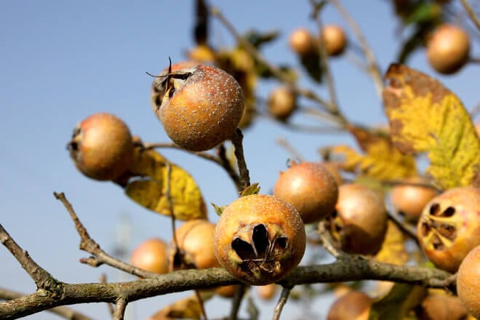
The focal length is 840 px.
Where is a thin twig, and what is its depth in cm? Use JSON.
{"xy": [241, 158], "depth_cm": 30.5}
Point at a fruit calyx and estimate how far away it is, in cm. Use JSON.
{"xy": [260, 249], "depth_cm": 27.6}
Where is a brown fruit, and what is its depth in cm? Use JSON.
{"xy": [260, 238], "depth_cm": 27.7}
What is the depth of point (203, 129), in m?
0.299
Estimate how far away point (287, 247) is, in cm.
27.5
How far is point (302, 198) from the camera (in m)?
0.340
